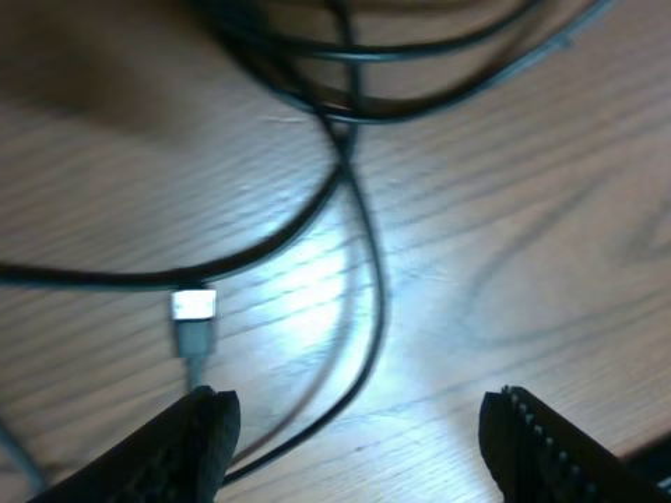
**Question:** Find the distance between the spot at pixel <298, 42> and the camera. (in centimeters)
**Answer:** 14.3 cm.

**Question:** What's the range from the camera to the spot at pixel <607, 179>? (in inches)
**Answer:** Close to 7.4 in.

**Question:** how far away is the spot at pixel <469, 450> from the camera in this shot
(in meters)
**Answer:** Maybe 0.243 m.

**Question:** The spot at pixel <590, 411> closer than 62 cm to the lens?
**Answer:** Yep.

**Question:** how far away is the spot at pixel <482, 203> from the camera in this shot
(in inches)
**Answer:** Around 7.1 in.

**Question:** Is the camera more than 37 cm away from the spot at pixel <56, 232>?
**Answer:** Nope.

